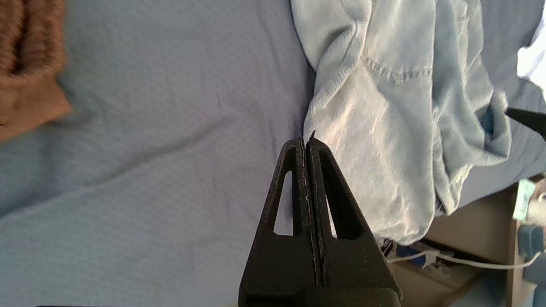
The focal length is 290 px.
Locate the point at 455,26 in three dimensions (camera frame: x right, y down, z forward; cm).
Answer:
(24.4, -16.9, 38.4)

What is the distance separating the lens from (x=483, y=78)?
0.500 metres

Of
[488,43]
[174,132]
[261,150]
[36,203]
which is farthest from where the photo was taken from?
[488,43]

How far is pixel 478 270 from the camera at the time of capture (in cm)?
116.7

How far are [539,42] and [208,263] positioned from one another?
86.3 cm

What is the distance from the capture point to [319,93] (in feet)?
1.020

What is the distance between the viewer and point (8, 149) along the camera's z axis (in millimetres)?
202

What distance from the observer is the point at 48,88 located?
0.192 m

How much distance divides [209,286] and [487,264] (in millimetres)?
1091

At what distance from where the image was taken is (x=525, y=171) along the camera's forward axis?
745 millimetres

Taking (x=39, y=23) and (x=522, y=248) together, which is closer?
(x=39, y=23)

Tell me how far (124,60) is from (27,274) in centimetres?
17.7

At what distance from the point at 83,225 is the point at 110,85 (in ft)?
0.369

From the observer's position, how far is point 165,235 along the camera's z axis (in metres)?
0.266

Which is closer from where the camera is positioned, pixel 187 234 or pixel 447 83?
pixel 187 234

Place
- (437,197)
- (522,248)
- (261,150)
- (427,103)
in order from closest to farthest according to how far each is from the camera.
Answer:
(261,150) < (427,103) < (437,197) < (522,248)

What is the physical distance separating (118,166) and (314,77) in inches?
8.76

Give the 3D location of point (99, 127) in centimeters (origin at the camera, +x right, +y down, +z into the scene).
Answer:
(-13.5, -2.0, 23.0)

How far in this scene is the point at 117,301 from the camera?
0.250 m

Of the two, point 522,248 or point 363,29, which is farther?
point 522,248

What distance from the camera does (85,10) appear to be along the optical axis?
0.221m

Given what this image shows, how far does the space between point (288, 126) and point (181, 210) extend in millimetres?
141

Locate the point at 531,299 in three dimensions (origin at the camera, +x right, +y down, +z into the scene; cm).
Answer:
(92.7, 52.4, 101.9)
